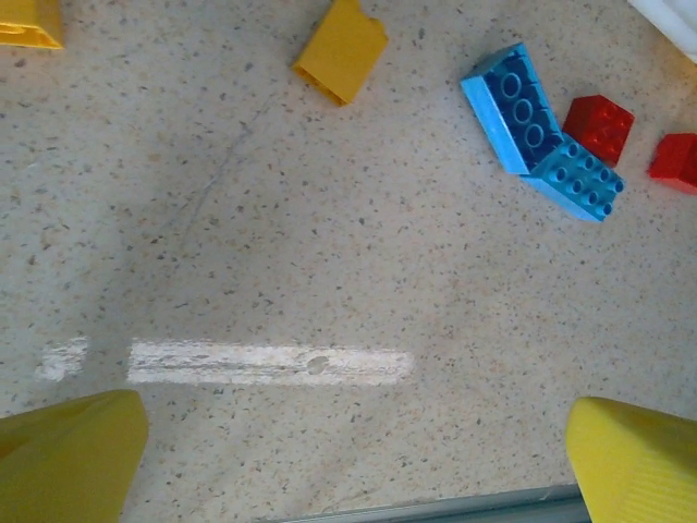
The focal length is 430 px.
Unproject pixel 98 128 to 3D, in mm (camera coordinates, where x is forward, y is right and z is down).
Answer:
(185, -110, -59)

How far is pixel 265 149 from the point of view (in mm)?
212

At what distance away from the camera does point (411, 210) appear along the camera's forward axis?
248 millimetres

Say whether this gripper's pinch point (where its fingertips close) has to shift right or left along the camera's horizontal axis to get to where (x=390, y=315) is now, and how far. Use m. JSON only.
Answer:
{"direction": "right", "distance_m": 0.024}

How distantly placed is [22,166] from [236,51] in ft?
0.347

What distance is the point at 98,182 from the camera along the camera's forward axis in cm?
19.0

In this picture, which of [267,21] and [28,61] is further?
[267,21]

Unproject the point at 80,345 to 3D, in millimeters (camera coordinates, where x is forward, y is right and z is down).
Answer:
(202, -129, 41)

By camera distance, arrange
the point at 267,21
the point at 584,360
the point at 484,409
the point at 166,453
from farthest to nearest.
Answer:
the point at 584,360 → the point at 484,409 → the point at 166,453 → the point at 267,21

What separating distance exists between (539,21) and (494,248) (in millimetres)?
138

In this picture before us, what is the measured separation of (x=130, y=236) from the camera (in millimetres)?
199

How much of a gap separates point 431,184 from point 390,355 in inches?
4.25

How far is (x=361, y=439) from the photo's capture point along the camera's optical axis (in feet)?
0.895

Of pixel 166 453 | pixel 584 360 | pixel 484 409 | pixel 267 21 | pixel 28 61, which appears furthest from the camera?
pixel 584 360

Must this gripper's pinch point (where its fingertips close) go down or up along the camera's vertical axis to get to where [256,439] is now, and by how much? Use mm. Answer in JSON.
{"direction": "down", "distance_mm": 70}

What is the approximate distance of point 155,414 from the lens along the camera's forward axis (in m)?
0.223

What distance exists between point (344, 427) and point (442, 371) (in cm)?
7.5

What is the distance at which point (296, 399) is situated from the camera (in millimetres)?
250

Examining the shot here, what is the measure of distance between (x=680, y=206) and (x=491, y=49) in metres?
0.213

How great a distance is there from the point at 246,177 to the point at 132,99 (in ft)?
0.196

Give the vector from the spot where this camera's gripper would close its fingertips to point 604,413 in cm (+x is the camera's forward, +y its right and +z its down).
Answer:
(-1.3, 4.8, -0.5)

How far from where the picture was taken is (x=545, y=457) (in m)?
0.340

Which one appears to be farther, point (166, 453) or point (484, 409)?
point (484, 409)

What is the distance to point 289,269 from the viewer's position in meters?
0.230

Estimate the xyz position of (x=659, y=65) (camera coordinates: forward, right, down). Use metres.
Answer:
(0.289, 0.214, -0.134)

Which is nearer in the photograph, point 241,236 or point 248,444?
point 241,236

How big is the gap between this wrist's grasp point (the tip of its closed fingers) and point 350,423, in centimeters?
18.7
